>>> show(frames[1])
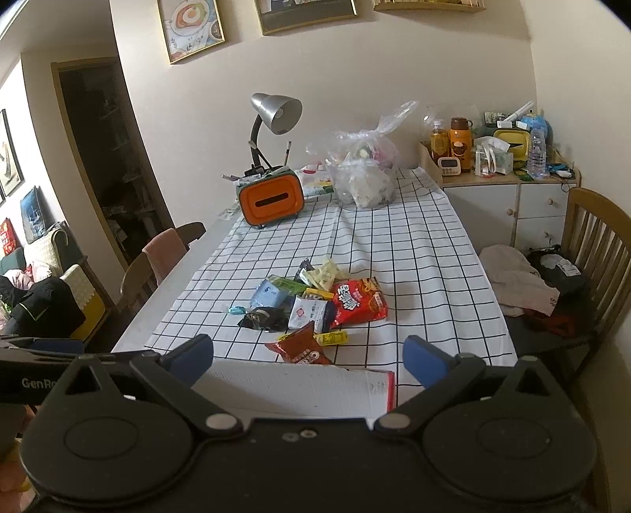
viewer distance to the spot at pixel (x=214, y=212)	54 inches
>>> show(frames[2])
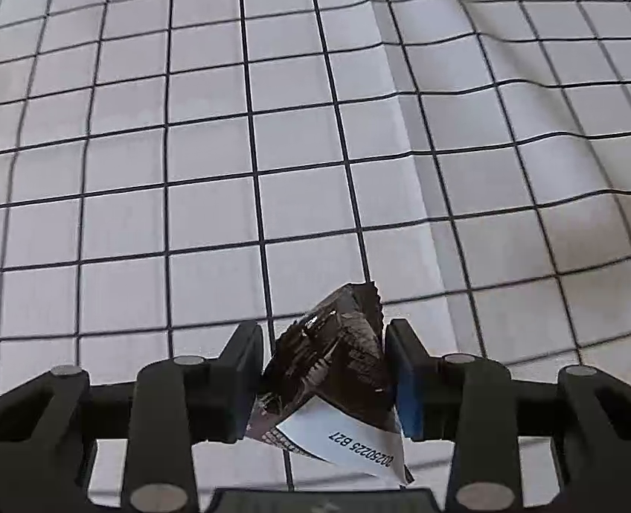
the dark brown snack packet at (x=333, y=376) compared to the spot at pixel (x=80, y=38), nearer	The dark brown snack packet at (x=333, y=376)
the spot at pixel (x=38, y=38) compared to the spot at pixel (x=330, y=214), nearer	The spot at pixel (x=330, y=214)
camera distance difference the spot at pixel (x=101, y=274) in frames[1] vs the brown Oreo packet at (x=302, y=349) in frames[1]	58 inches
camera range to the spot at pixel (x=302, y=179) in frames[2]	11 inches
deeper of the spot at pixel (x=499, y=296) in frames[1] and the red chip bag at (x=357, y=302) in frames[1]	The spot at pixel (x=499, y=296) in frames[1]
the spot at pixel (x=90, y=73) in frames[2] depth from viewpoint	12 inches
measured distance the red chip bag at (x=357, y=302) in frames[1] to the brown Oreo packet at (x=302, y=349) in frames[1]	5 inches
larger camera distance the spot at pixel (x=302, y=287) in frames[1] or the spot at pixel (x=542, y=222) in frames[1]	The spot at pixel (x=542, y=222) in frames[1]
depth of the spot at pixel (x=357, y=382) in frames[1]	11 inches
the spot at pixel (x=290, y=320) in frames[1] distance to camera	19 inches
